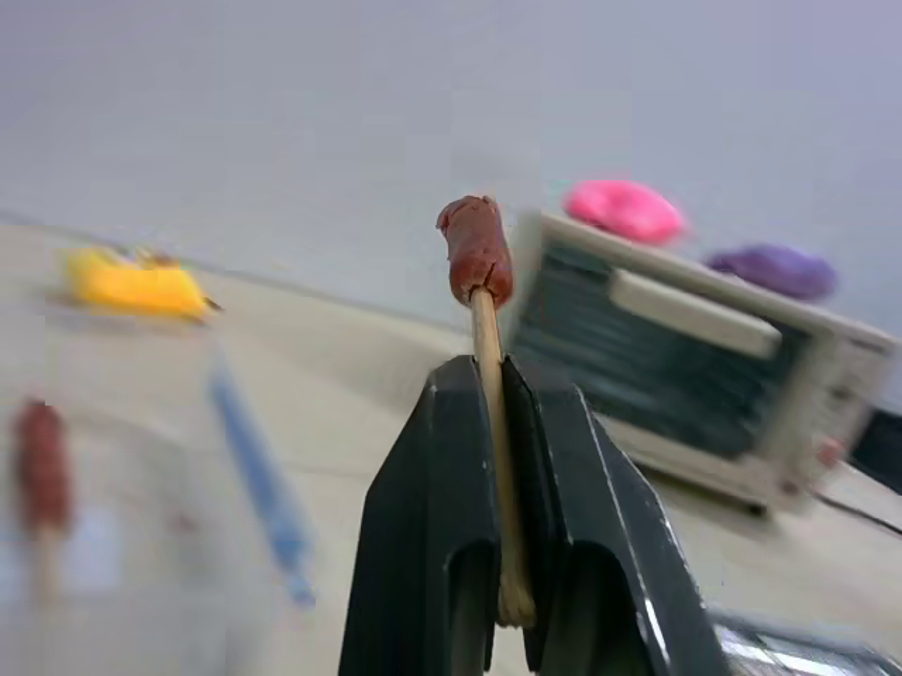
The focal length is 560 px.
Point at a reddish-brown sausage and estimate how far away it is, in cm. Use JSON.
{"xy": [478, 251], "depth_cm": 12.8}
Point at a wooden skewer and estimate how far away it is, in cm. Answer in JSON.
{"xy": [489, 352], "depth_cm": 9.8}
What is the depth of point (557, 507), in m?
0.06
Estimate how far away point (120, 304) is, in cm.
41.6
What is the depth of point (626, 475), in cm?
6.7
